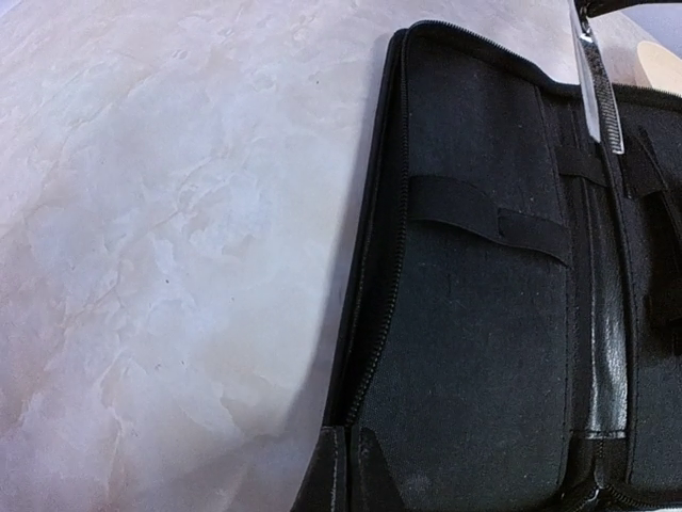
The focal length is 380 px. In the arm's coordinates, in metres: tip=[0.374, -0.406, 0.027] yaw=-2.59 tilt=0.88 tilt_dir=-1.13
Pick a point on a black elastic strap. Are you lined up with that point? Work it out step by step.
Black elastic strap: at (451, 202)
Where the gripper would land if lowered straight down: (339, 439)
Offset right in the picture: about 0.045 m
Offset up in the picture: about 0.085 m
Picture right, in the arm's axes = (cos(yaw), sin(yaw)) = (cos(-2.59), sin(-2.59)) = (-0.852, -0.524)
Picture up, in the arm's axes = (-sin(yaw), cos(yaw)) = (0.524, -0.852)
Move = offset right * picture right + offset up * picture up = 0.045 * (-0.852, -0.524) + 0.085 * (0.524, -0.852) = (0.006, -0.096) m
Goal = tip + move = (0.374, -0.406) + (0.006, -0.096) = (0.380, -0.502) m
Length of the move = sqrt(0.006^2 + (-0.096)^2) = 0.096 m
Lined up (within 0.02 m)? 0.096 >= 0.02, so no
